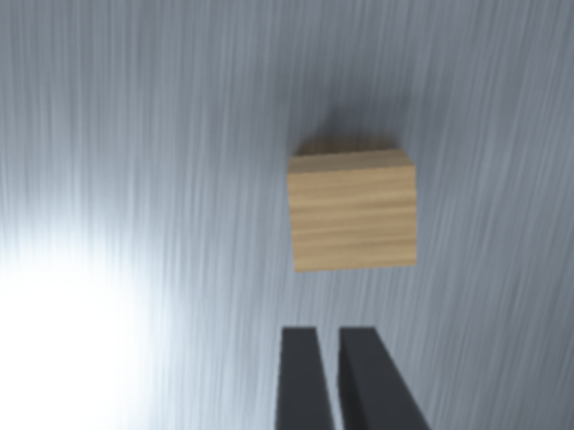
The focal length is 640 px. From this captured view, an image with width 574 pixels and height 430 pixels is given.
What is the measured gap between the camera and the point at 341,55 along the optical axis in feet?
0.609

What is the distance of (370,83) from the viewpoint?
0.615ft

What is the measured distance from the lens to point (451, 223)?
0.651 feet

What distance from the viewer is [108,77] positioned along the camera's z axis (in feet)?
0.622

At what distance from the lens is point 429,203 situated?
0.197 m

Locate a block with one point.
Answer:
(352, 211)

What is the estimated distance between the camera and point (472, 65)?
7.30 inches

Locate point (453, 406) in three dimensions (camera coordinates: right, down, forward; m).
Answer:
(0.057, 0.066, 0.216)

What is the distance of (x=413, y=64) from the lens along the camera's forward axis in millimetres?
186

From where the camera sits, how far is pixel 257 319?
21.0cm

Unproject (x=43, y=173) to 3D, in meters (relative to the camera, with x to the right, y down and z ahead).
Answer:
(-0.075, -0.013, 0.198)
